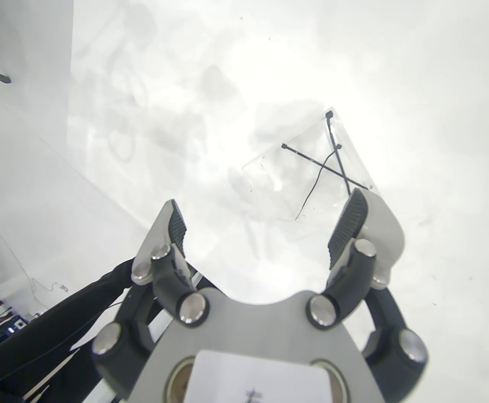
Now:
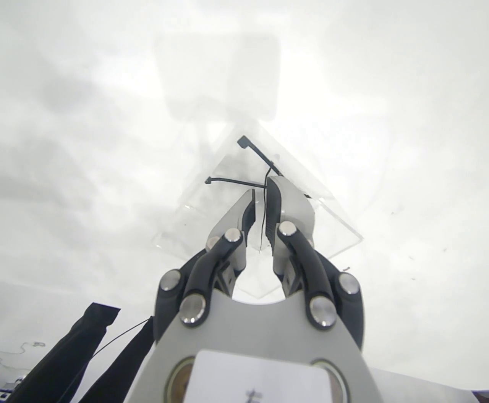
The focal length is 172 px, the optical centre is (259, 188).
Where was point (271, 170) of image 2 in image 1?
[333, 154]
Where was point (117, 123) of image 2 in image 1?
[241, 108]
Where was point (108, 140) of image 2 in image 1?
[231, 118]
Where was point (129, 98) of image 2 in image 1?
[255, 95]
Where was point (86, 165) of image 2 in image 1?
[211, 132]
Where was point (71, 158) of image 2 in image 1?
[204, 126]
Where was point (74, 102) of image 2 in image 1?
[223, 93]
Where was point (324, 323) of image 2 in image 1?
on the gripper
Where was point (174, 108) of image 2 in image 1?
[280, 104]
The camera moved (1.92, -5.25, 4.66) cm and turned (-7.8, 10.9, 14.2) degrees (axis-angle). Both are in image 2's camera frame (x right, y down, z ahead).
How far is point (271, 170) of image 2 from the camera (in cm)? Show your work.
In image 1: (333, 154)
Lens distortion: small
Corrected for the turn = (333, 154) rotated by (7.8, -10.9, -14.2) degrees = (286, 119)
Disparity in y = 119 - 170 = -51 px
Pixels from centre = 119 - 188 = -69 px
Depth = (focal length · move down - pixels from centre · move ahead) / disparity = (172 · (-5.25) - (-69) · 4.66) / (-51) = (-903 - (-321.54)) / (-51) = -581.46 / (-51) = 11.4 cm
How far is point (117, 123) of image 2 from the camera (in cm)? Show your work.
In image 1: (241, 108)
Lens distortion: small
Corrected for the turn = (241, 108) rotated by (7.8, -10.9, -14.2) degrees = (179, 85)
Disparity in x = 179 - 117 = 62 px
Pixels from centre = 179 - 259 = -80 px
Depth = (focal length · move right - pixels from centre · move ahead) / disparity = (172 · 1.92 - (-80) · 4.66) / 62 = (330.24 - (-372.8)) / 62 = 703.04 / 62 = 11.3 cm
